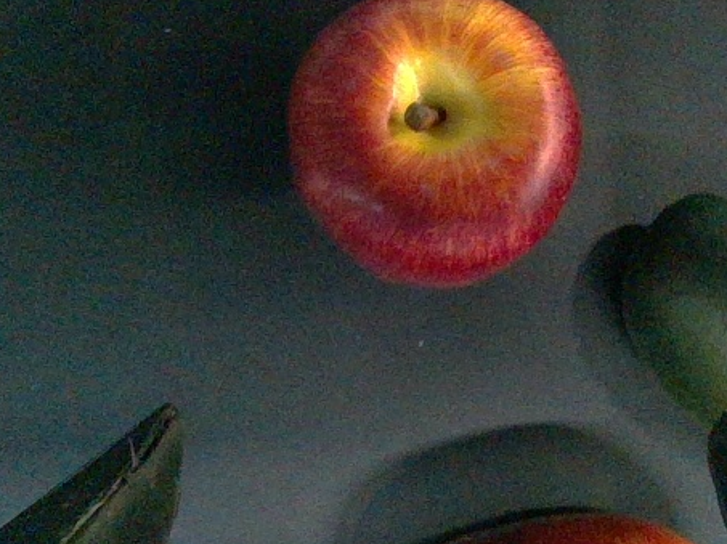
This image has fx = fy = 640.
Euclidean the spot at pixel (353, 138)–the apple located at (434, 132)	20 mm
